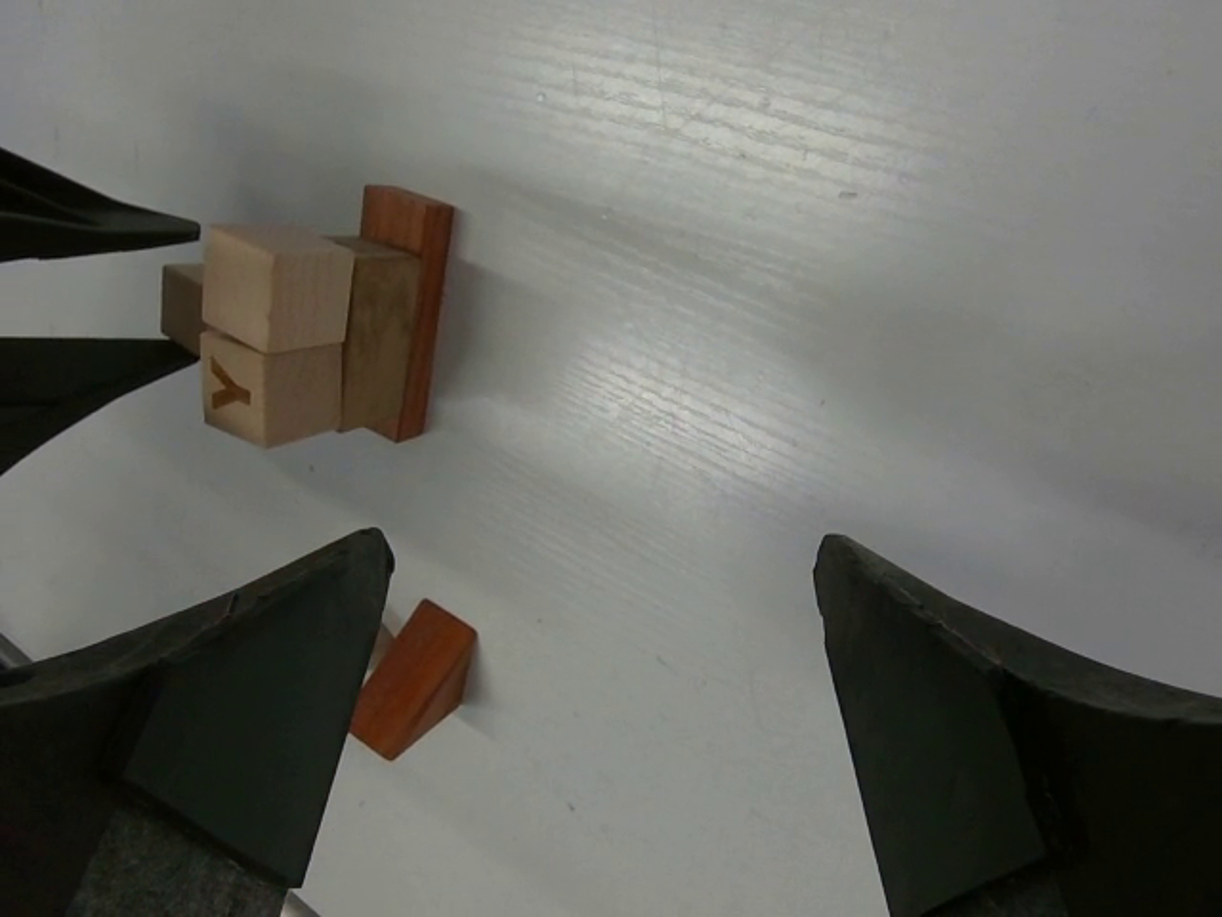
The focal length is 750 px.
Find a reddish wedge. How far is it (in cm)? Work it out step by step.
Location: (411, 679)
Opposite edges: (376, 751), (458, 620)
Size in the image = sqrt((458 - 376)^2 + (751 - 620)^2) = 155 px
Actual size ≈ 5.9 cm
Depth = focal length * actual size / size in the image = 750 * 5.9 / 155 = 28.5 cm
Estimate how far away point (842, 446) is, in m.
0.22
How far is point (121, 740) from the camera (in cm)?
7.2
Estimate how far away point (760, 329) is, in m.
0.22
